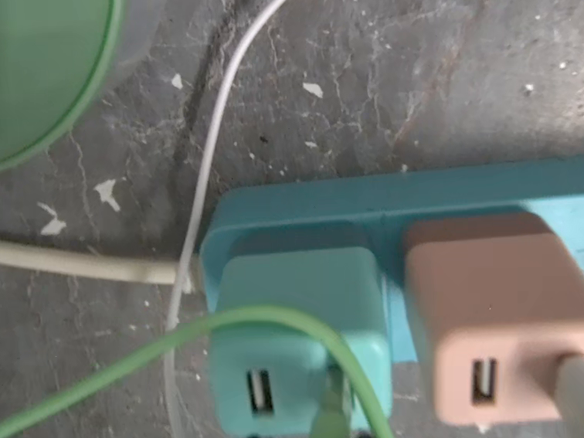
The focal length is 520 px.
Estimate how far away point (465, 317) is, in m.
0.112
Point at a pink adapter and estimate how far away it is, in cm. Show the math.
Location: (502, 316)
Edge pixels: (503, 214), (526, 422)
Size in pixels = √((526 - 503)² + (422 - 214)²) = 209 px
Real size ≈ 4.9 cm
Depth = focal length × real size / size in pixels = 520 × 4.9 / 209 = 12.2 cm
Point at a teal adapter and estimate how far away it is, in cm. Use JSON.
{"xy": [296, 283], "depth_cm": 12.7}
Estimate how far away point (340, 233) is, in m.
0.147
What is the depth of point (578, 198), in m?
0.148
